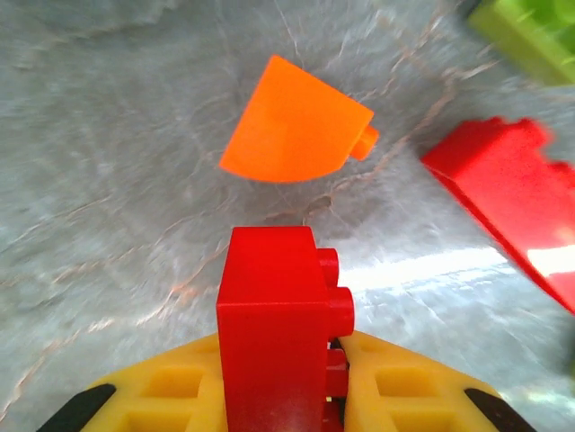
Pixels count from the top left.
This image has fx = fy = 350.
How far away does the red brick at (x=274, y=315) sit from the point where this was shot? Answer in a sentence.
It's about 5.8cm away.

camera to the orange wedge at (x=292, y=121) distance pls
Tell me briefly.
Somewhere near 8.9cm.

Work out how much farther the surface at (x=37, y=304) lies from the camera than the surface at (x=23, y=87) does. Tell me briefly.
Approximately 2.8cm.

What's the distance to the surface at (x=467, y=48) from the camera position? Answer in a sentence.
The camera is 10.8cm from the surface at (x=467, y=48).

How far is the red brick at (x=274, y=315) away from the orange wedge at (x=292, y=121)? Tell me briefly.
Straight line: 5.1cm.

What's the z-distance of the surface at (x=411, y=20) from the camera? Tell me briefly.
Somewhere near 10.7cm.

